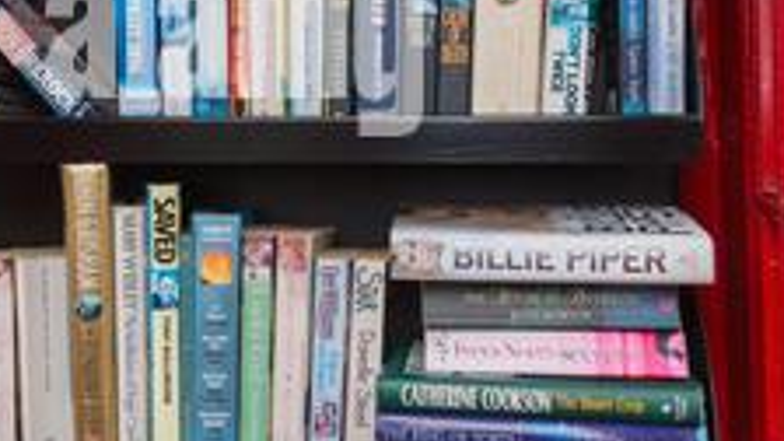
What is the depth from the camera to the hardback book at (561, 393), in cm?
127.9
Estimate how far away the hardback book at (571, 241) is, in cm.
128.3
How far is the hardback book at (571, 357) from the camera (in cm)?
129.1
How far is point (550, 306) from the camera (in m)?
1.300
